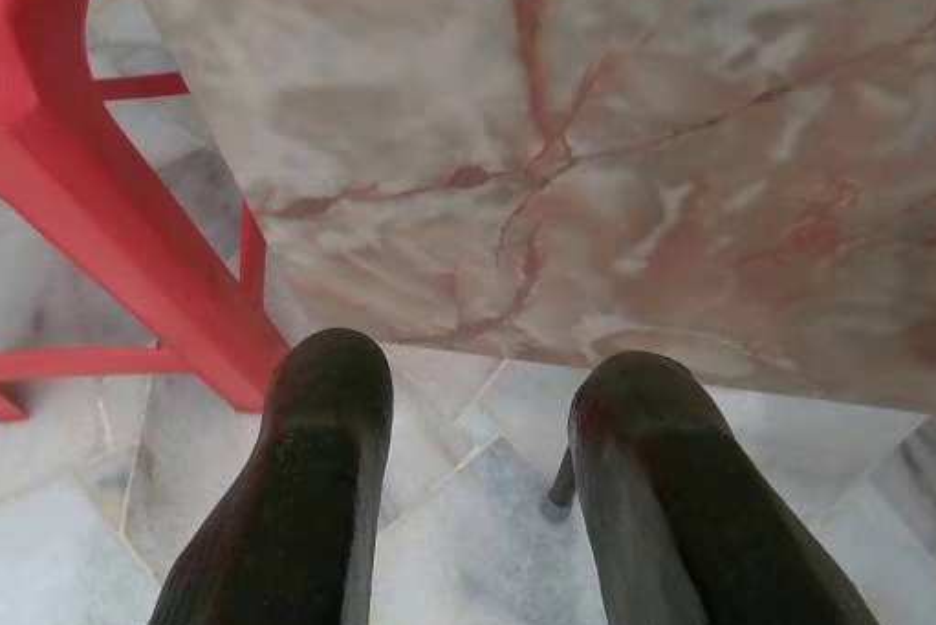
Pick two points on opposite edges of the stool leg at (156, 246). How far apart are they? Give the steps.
Real size: about 8.2 cm
Opposite edges: (112, 294), (187, 214)
Apparent size = sqrt((187 - 112)^2 + (294 - 214)^2) = 110 px
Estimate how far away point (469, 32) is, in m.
0.26
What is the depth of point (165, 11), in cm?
27.5
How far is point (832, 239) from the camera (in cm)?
32.5
